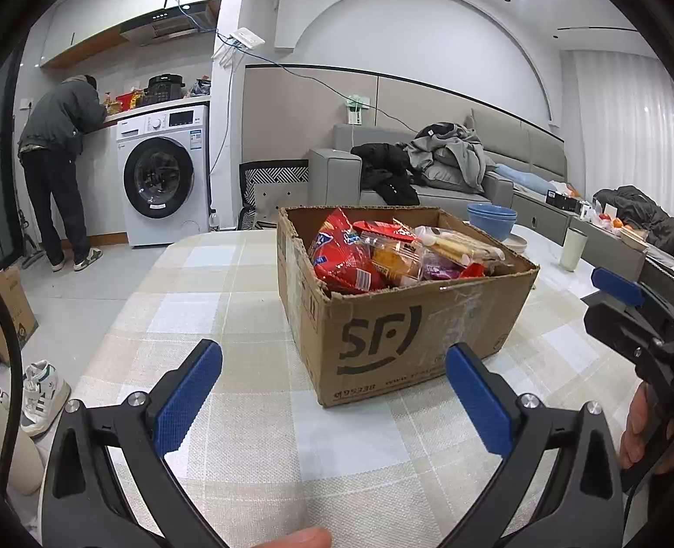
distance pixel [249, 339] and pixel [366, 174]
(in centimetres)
about 185.8 cm

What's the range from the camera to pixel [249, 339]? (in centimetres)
about 31.6 cm

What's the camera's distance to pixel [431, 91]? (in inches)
about 92.8 in

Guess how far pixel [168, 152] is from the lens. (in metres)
about 1.534 m

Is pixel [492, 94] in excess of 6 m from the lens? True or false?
false

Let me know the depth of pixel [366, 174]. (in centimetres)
about 194.0 cm

